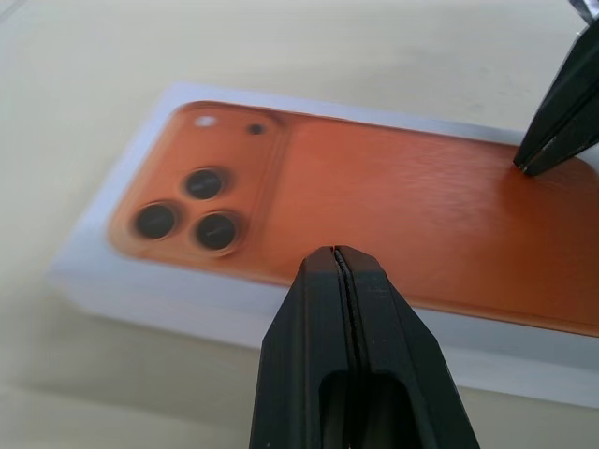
Find the distance between point (286, 255) and point (193, 217). Use m. Round it.
Answer:
0.03
What depth does the camera see point (172, 278) at in m? Round it.
Answer:
0.10
Distance from point (172, 278) to point (170, 106) in m? Round it.
Answer:
0.07
What depth does the camera see point (190, 152) at in m? Round it.
Answer:
0.12
Is point (170, 106) nearer to the point the photo was taken from than point (596, 110)?
Answer:
nope
Judge whether point (422, 266) lies more than 0.16 meters away from the camera.
Answer:
nope
